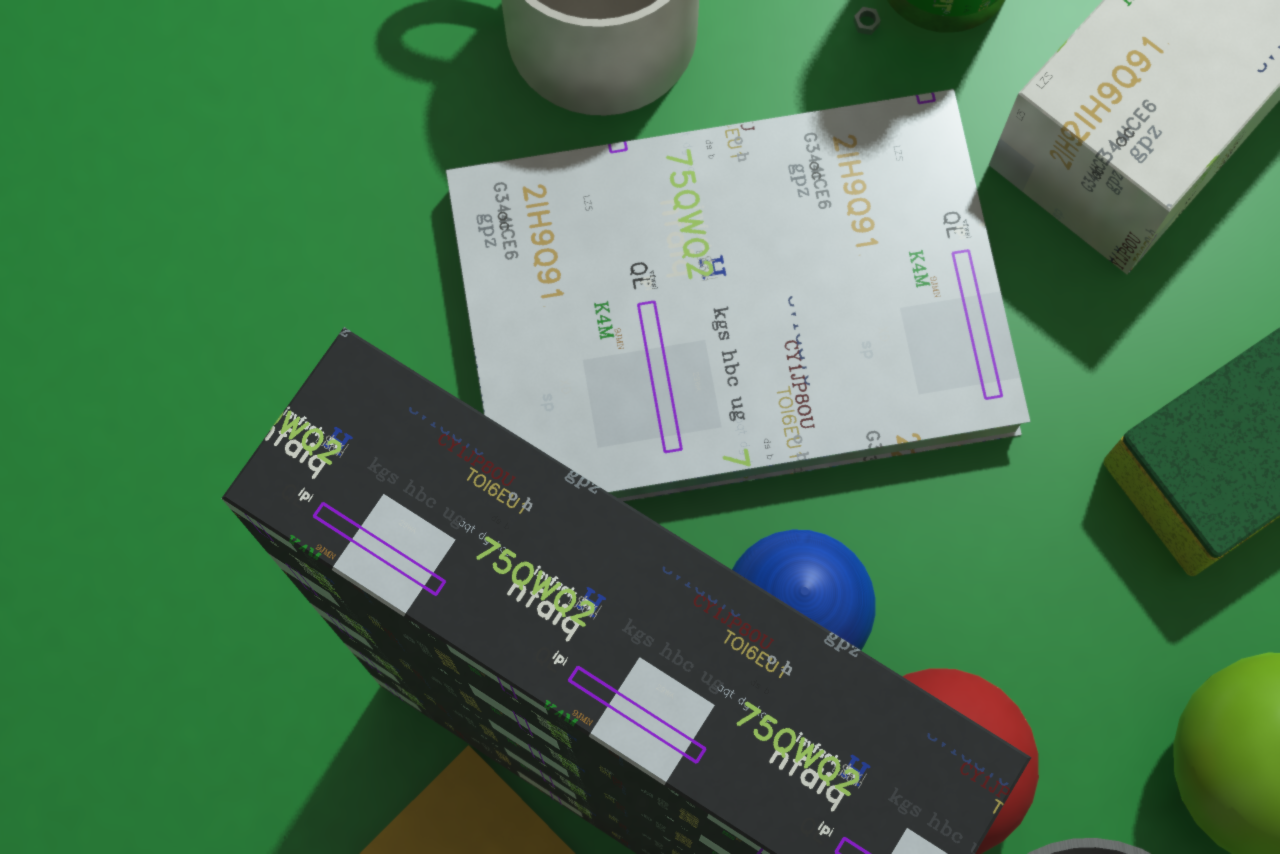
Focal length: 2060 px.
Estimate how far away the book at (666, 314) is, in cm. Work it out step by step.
Physical span ≈ 20.7 cm
Endpoints: (474, 345), (993, 262)
Apparent span = √((993 - 474)² + (345 - 262)²) = 526 px
Depth = focal length × physical span / apparent span = 2060 × 20.7 / 526 = 81.1 cm
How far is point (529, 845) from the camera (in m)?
0.769
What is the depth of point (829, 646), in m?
0.480
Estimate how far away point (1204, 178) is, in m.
0.802
